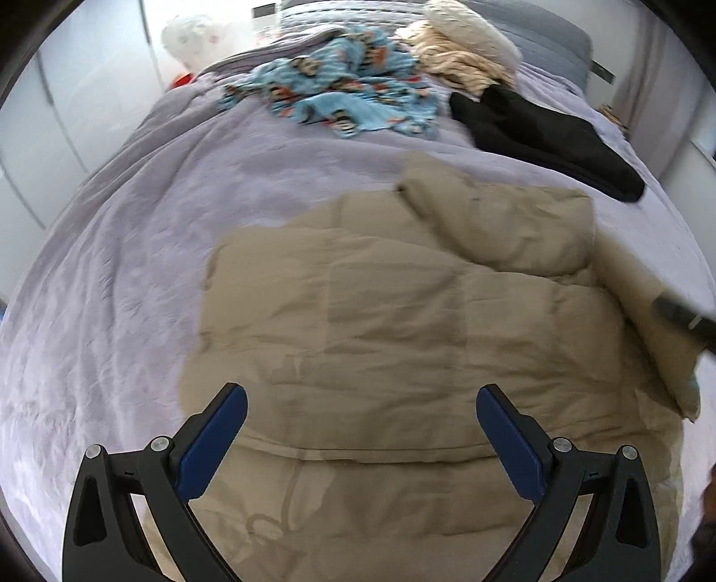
What's the z-distance of the spot at <296, 123> from the camera? (in cm) Roughly is fine.
38
Work out how far the spot at <411, 405> is from the camera's viewpoint. (in cm) Roughly is fine.
17
Need the camera-distance difference: the spot at <524, 111> minus the spot at <213, 233>. (in cm) Roughly is fine.
6
The spot at <140, 187> — depth? (in cm) Roughly is fine.
30
Give me the depth of the spot at <363, 247>. (in cm) Roughly is fine.
21
